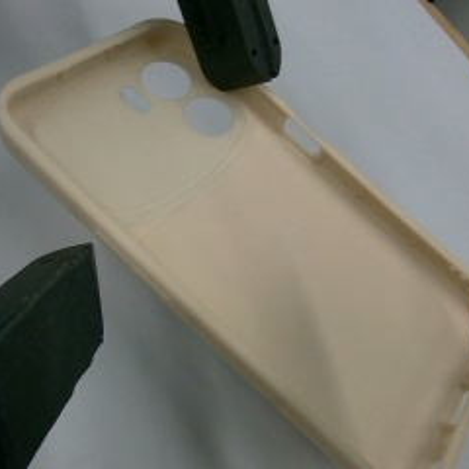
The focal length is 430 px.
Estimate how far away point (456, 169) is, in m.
0.308
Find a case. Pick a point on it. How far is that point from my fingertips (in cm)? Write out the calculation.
Where the fingertips would meet: pixel (284, 258), depth ≈ 11.2 cm
Case: pixel (288, 260), depth ≈ 13.9 cm
Forward = object depth − fingertip depth = 13.9 − 11.2 = 2.7 cm
Right of the fingertips ≈ 0.3 cm
Down from the fingertips ≈ 0.2 cm
Straight-line distance = √(forward² + right² + down²) = √(2.7² + 0.3² + 0.2²) = 2.7 cm
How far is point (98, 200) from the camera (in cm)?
12.7
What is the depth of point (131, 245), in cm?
11.3
